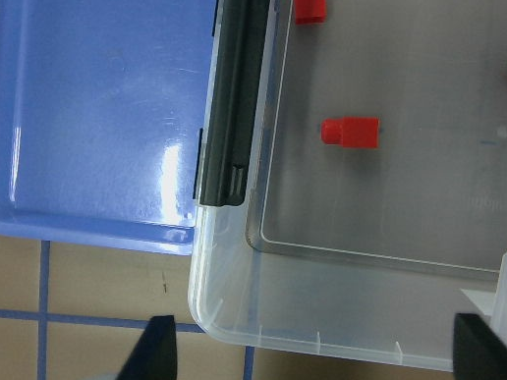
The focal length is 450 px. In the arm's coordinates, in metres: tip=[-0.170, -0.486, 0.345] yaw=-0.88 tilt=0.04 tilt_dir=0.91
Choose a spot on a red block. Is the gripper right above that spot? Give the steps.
Red block: at (351, 132)
Spot straight below the gripper: (296, 186)
Offset right in the picture ≈ 0.055 m
Offset up in the picture ≈ 0.061 m
Picture right, in the arm's axes = (cos(yaw), sin(yaw)) = (cos(-0.88), sin(-0.88)) = (0.637, -0.771)
Picture up, in the arm's axes = (-sin(yaw), cos(yaw)) = (0.771, 0.637)
Move = offset right × picture right + offset up × picture up = 0.055 × (0.637, -0.771) + 0.061 × (0.771, 0.637) = (0.082, -0.004) m
Target = tip + move = (-0.170, -0.486) + (0.082, -0.004) = (-0.088, -0.490) m
Distance to move = √(0.082² + (-0.004)²) = 0.082 m
Lined up (within 0.02 m)? 0.082 ≥ 0.02, so no
